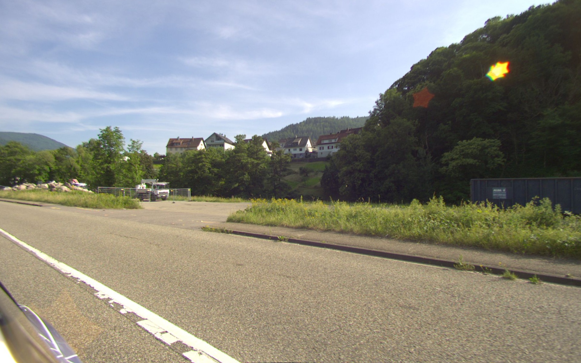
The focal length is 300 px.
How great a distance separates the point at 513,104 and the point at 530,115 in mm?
4243

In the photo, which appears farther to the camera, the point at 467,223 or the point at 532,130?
the point at 532,130

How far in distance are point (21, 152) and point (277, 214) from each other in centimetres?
9437

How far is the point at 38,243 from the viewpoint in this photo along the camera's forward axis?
816cm

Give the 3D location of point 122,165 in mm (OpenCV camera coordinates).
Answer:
(-32575, -2869, 60243)

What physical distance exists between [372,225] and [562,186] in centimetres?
1822

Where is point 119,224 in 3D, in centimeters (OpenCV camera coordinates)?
(-659, 171, 1194)

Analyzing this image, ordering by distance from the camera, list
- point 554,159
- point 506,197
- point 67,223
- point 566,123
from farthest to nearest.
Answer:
point 554,159, point 566,123, point 506,197, point 67,223

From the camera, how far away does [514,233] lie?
5.92 m

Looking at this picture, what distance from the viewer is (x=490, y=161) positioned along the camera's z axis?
5945cm

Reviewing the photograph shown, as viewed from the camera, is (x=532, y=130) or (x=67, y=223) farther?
(x=532, y=130)

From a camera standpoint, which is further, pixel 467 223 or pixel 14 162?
pixel 14 162

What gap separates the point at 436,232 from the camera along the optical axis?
6.88 metres

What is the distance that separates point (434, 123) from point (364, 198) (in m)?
24.1

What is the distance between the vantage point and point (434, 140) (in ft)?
257

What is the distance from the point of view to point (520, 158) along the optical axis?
63.3 meters

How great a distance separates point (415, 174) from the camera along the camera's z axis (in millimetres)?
67588

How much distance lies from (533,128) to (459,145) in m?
18.7

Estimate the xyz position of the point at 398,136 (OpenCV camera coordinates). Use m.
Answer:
(26.32, -10.06, 70.84)

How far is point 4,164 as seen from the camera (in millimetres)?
74815

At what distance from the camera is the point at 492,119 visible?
6889 cm

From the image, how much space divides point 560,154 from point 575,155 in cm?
301

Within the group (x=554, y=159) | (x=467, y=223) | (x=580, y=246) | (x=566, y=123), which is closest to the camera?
(x=580, y=246)
